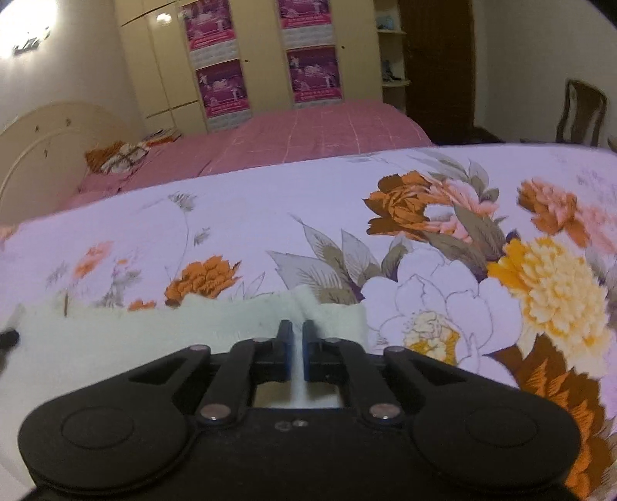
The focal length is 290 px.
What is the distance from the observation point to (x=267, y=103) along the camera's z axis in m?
2.11

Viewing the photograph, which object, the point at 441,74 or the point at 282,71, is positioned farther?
the point at 441,74

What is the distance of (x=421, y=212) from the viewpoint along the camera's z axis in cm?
23.6

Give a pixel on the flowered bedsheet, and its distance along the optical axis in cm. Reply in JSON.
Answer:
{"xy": [270, 216], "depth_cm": 26.6}

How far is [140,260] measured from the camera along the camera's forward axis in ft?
0.81

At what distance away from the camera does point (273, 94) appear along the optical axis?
6.767 ft

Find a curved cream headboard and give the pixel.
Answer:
[50, 135]

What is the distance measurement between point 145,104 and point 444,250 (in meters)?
2.75

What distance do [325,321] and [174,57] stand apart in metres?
2.60

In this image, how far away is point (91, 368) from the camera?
0.517 feet

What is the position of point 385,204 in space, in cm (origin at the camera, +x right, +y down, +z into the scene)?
(7.6, -5.4, 25.3)

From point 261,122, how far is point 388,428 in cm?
176.4

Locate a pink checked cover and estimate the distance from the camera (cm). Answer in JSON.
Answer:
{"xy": [327, 127], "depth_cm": 130.2}

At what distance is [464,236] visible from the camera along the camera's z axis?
0.670 ft

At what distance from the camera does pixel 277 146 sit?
1.17 m

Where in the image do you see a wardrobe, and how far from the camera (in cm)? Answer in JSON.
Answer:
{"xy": [262, 58], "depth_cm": 184.0}

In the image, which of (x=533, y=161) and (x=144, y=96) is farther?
(x=144, y=96)

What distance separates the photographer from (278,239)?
0.784 ft

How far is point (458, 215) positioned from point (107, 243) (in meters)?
0.38

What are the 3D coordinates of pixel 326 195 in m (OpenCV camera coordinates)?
(0.023, -0.067, 0.280)

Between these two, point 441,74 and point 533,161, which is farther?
point 441,74
